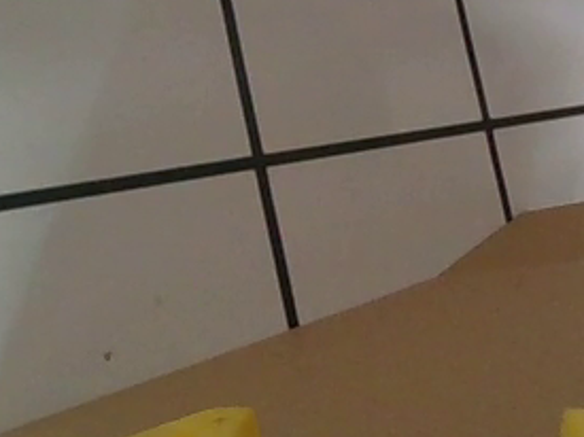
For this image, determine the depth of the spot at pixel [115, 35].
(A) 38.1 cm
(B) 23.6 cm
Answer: B
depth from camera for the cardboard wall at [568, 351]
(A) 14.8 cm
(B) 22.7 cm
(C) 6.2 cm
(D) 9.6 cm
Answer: A
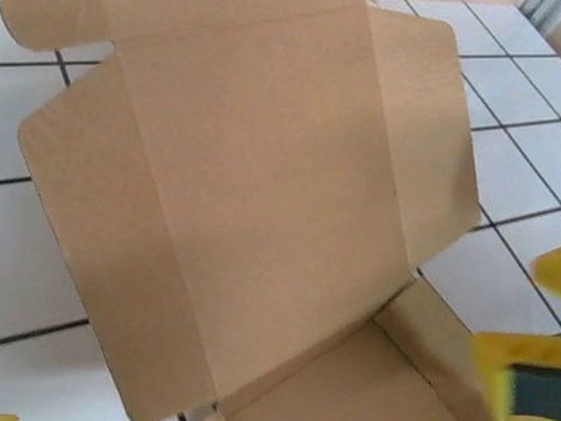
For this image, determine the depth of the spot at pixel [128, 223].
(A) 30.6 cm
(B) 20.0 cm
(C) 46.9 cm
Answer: B
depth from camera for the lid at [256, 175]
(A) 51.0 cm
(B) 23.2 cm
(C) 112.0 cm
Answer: B
